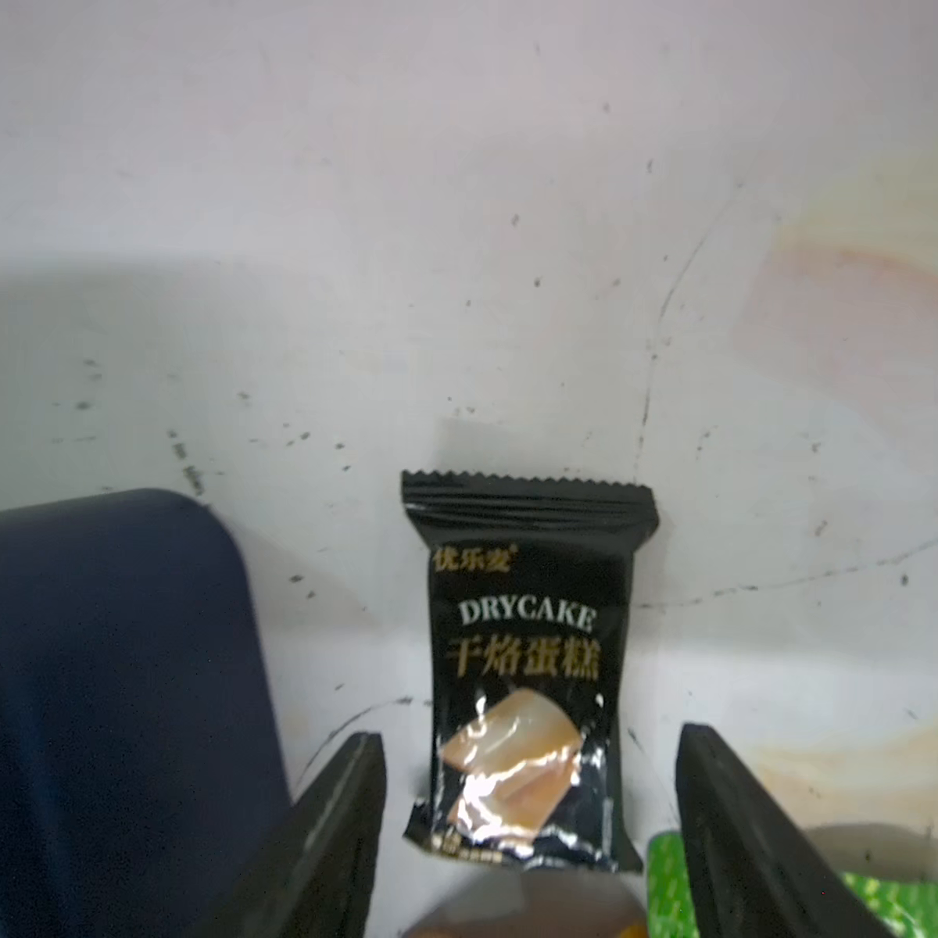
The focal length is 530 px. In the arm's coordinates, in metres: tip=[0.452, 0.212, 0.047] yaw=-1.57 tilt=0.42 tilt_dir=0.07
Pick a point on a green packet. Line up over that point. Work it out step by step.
Green packet: pixel (916, 903)
Where the gripper would land: (530, 718)
Offset right in the image ≈ 0.084 m
Offset up in the image ≈ -0.039 m
Image right, in the arm's axes = (cos(yaw), sin(yaw)) = (cos(-1.57), sin(-1.57)) = (0.001, -1.000)
Image up, in the arm's axes = (-sin(yaw), cos(yaw)) = (1.000, 0.001)
Move = offset right × image right + offset up × image up = 0.084 × (0.001, -1.000) + (-0.039) × (1.000, 0.001) = (-0.039, -0.084) m
Goal = tip + move = (0.452, 0.212) + (-0.039, -0.084) = (0.413, 0.128) m
Distance to move = √((-0.039)² + (-0.084)²) = 0.093 m
Lined up before the move (within 0.02 m)? 0.093 ≥ 0.02, so no
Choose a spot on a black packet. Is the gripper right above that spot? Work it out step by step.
Black packet: pixel (535, 545)
Where the gripper would land: (530, 718)
Offset right in the image ≈ 0.001 m
Offset up in the image ≈ 0.034 m
Image right, in the arm's axes = (cos(yaw), sin(yaw)) = (cos(-1.57), sin(-1.57)) = (0.001, -1.000)
Image up, in the arm's axes = (-sin(yaw), cos(yaw)) = (1.000, 0.001)
Move = offset right × image right + offset up × image up = 0.001 × (0.001, -1.000) + 0.034 × (1.000, 0.001) = (0.034, -0.001) m
Goal = tip + move = (0.452, 0.212) + (0.034, -0.001) = (0.486, 0.211) m
Distance to move = √(0.034² + (-0.001)²) = 0.034 m
Lined up (within 0.02 m)? 0.034 ≥ 0.02, so no
